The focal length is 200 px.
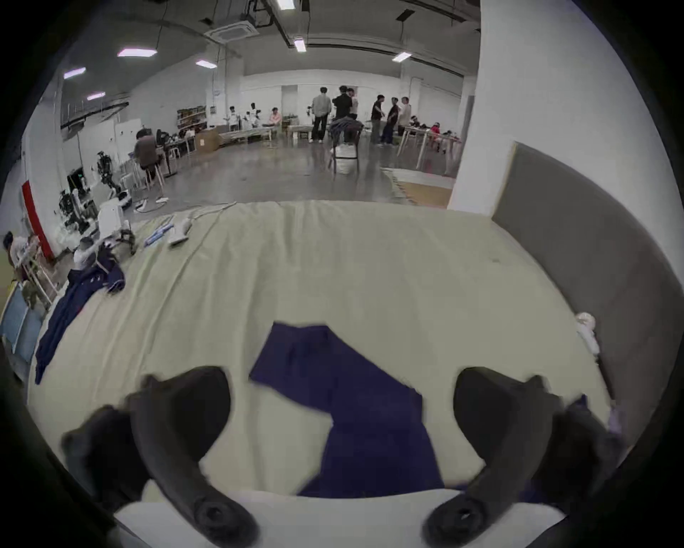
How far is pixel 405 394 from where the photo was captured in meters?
0.251

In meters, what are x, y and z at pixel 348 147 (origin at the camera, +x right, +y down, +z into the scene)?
(0.087, -1.675, 2.338)

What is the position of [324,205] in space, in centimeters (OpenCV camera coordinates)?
(-6.1, -24.2, 67.9)

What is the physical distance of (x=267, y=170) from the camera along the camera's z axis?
2779mm

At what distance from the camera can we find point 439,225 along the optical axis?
2.121ft

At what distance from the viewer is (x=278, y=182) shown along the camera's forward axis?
7.673 ft

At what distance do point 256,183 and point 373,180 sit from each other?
1.557m

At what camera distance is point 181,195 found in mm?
2133

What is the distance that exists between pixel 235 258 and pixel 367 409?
0.426 meters

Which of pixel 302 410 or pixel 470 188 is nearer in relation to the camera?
pixel 302 410

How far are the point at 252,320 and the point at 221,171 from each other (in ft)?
12.256

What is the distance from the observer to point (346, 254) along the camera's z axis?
1.584 ft

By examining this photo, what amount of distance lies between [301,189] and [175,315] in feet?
6.920

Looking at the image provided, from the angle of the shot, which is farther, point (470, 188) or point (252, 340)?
point (470, 188)

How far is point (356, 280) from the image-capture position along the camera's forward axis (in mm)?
421

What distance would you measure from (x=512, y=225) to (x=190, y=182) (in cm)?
408.2

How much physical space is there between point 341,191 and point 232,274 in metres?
1.976

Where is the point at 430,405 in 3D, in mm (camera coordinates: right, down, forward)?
(129, 192, 240)

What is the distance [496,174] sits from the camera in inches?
27.17

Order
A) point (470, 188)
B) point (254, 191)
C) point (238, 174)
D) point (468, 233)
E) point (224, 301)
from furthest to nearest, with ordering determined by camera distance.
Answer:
point (238, 174) > point (254, 191) > point (470, 188) > point (468, 233) > point (224, 301)

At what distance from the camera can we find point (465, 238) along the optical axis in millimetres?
595

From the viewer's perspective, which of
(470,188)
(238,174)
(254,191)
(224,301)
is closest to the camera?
(224,301)
